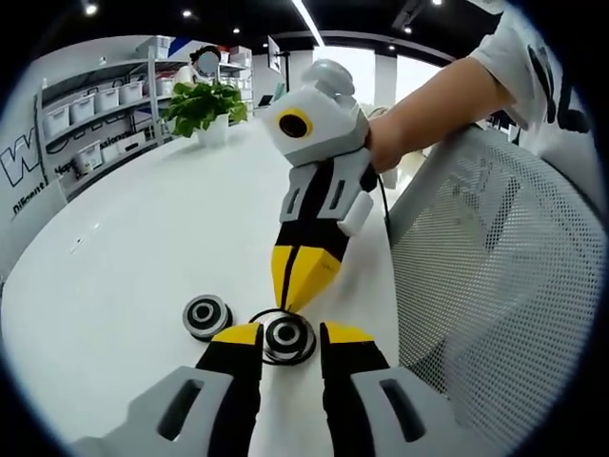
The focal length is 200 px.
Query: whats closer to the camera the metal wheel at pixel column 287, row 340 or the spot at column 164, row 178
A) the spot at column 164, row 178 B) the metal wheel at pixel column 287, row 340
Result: B)
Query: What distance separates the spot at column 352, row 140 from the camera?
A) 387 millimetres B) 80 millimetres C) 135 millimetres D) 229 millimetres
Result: C)
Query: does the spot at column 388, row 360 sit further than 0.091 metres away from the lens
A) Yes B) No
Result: A)
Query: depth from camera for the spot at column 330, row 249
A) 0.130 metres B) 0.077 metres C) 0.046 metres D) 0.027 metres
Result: A)
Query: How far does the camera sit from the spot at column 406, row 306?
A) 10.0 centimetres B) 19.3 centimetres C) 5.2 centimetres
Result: B)
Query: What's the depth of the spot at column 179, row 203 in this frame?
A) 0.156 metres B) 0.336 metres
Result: B)
